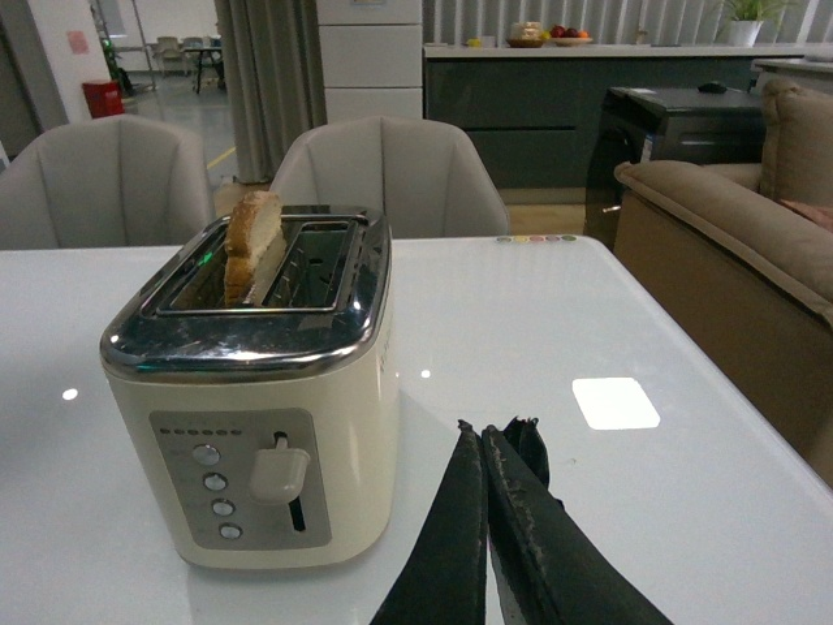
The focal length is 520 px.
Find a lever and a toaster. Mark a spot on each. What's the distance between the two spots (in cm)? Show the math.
Lever: pixel (276, 482), depth ≈ 24.6 cm
Toaster: pixel (258, 409), depth ≈ 25.2 cm
Offset in the image plane ≈ 3.5 cm
Depth offset = 25.2 − 24.6 = 0.6 cm
Total distance = √(offset in the image plane² + depth offset²) = √(3.5² + 0.6²) = 3.6 cm
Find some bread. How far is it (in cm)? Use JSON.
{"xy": [255, 241], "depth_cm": 33.7}
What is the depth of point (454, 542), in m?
0.069
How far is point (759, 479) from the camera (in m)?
0.426
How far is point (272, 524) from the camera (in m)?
0.292
